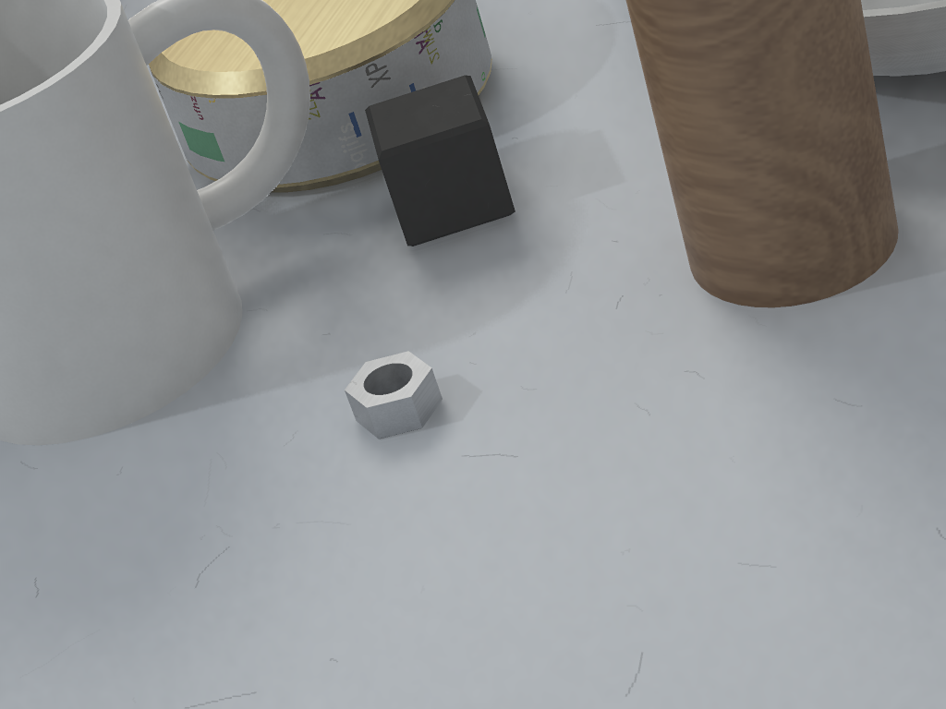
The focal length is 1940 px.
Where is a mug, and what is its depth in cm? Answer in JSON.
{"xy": [119, 210], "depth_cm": 40.0}
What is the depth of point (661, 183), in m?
0.443
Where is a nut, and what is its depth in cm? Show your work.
Position in the image: (394, 394)
Edges: (350, 405), (437, 384)
Size in the image = √((437 - 350)² + (405 - 384)²) = 89 px
Real size ≈ 1.8 cm
Distance from the camera = focal length · real size / size in the image = 1940 · 1.8 / 89 = 39.2 cm
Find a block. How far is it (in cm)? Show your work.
Position in the image: (440, 161)
Edges: (417, 91), (462, 230)
Size in the image = √((462 - 417)² + (230 - 91)²) = 146 px
Real size ≈ 3.5 cm
Distance from the camera = focal length · real size / size in the image = 1940 · 3.5 / 146 = 46.5 cm
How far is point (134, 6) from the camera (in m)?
0.610
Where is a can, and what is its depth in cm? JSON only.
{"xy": [342, 78], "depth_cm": 46.3}
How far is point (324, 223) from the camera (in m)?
0.468
